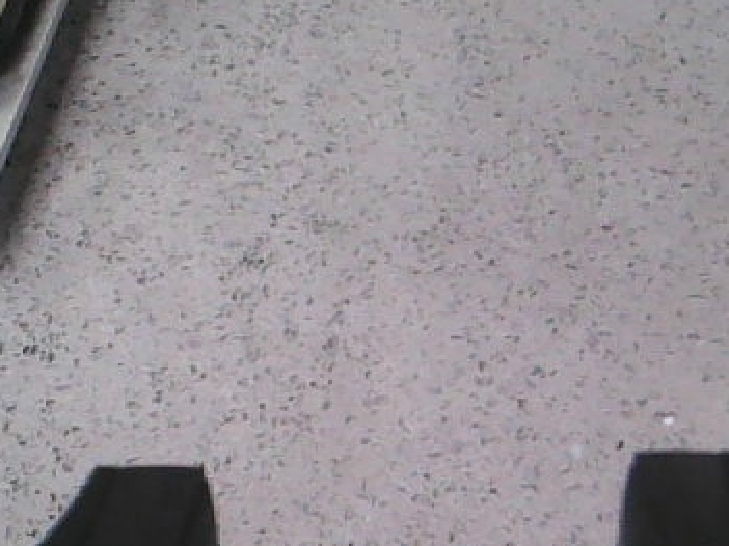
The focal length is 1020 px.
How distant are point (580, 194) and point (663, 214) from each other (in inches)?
0.99

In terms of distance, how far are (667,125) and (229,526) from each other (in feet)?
0.600

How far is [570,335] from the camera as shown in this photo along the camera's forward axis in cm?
28.1

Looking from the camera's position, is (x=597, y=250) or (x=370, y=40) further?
(x=370, y=40)

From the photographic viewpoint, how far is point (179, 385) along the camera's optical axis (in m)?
0.273

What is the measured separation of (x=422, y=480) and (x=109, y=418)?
0.083m

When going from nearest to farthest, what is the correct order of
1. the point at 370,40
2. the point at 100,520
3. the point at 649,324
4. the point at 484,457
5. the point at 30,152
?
the point at 100,520 < the point at 484,457 < the point at 649,324 < the point at 30,152 < the point at 370,40

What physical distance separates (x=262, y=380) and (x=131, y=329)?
40mm

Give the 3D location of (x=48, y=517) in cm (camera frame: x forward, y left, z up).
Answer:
(25.4, 7.7, -6.0)

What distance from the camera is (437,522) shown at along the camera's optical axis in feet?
0.832

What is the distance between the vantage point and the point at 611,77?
33.3cm

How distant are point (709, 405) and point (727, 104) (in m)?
0.109

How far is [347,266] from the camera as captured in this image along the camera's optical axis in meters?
0.293

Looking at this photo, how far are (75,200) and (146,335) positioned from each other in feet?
0.171

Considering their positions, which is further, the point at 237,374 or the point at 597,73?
the point at 597,73

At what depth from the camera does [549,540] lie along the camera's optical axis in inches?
9.88

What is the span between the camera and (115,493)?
10.1 cm

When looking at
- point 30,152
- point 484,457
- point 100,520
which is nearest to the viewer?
point 100,520

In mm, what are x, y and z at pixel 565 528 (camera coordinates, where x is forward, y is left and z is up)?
(253, -50, -63)

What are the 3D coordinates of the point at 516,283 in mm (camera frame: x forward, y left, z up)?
(291, -43, -3)

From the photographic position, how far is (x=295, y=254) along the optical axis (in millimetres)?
295

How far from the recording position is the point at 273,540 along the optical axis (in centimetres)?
25.1
